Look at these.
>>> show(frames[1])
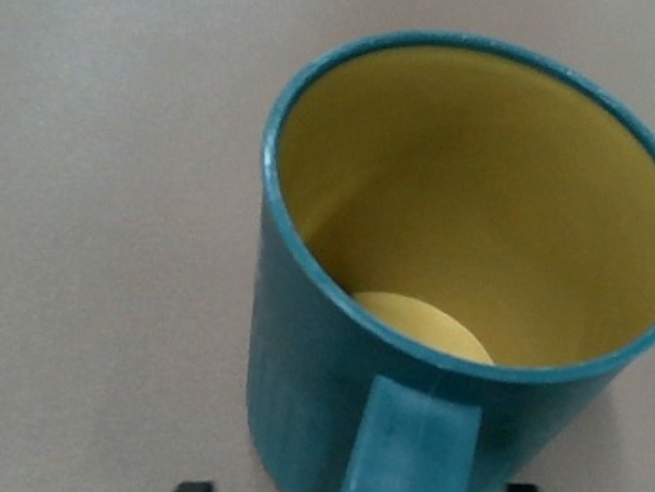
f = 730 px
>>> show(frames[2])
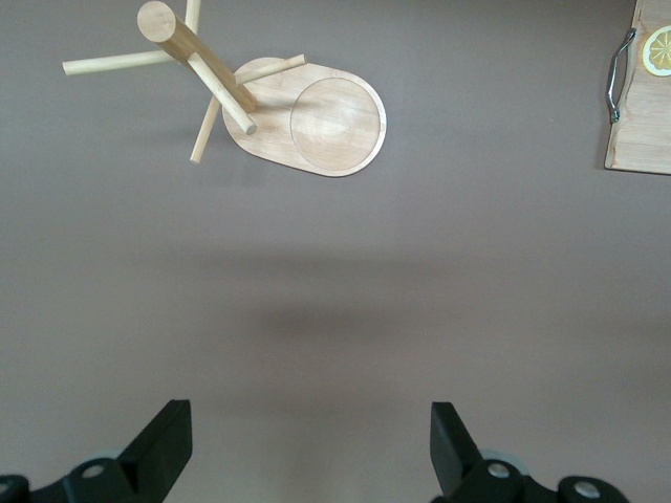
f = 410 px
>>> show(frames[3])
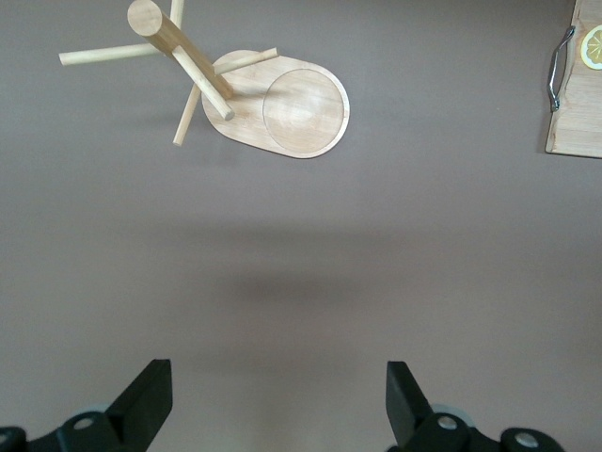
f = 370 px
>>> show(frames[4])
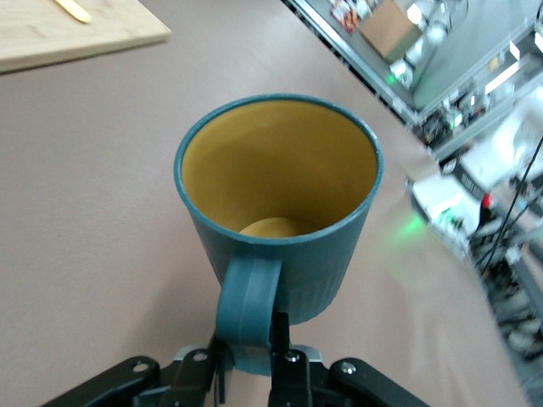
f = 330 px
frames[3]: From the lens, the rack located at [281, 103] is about 20.8 inches away.
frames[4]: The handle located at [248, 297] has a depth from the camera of 4.0 inches.
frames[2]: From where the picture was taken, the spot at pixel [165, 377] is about 23.9 inches away.
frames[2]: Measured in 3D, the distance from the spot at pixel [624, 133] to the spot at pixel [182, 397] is 28.6 inches.
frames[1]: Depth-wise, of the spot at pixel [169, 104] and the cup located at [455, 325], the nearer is the cup located at [455, 325].
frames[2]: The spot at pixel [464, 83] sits 21.0 inches from the camera.
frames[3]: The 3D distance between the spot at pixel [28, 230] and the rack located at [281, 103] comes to 17.4 inches.
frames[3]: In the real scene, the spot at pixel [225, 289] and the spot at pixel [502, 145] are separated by 19.2 inches, point to point.
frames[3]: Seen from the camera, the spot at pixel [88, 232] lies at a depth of 22.4 inches.
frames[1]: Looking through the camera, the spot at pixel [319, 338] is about 4.6 inches away.
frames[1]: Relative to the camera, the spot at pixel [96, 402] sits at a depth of 7.5 inches.
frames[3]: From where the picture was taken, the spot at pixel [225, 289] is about 23.3 inches away.
